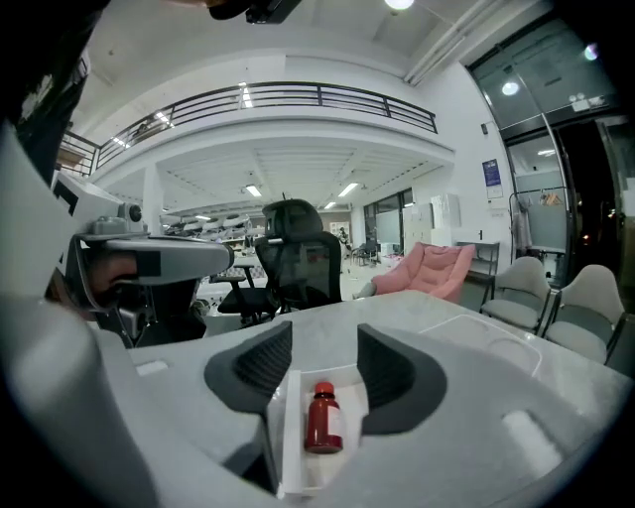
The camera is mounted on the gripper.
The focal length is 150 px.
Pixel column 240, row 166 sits 2915 millimeters from the camera.
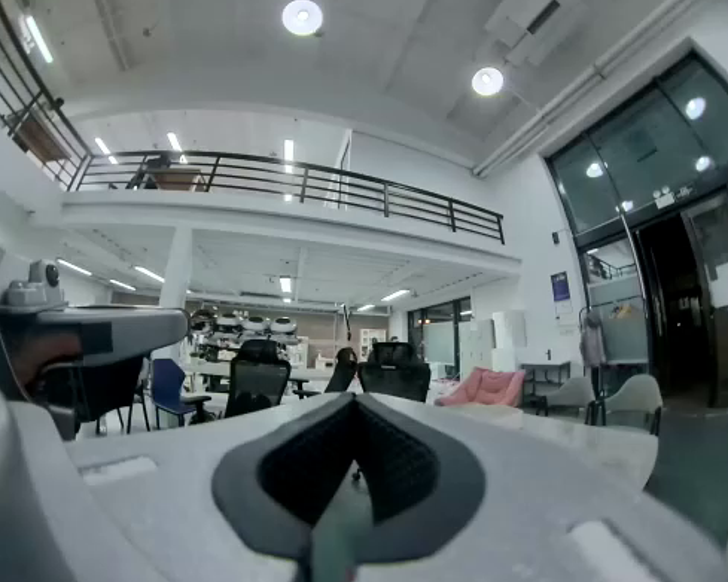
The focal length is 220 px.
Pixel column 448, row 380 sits 5762 millimeters from the camera.
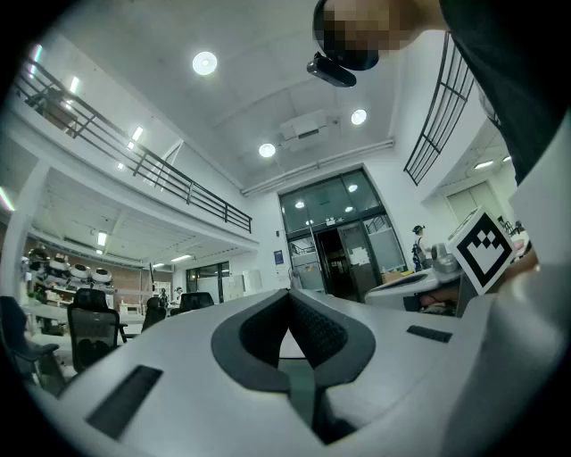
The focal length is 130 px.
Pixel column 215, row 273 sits 5954 millimeters from the camera.
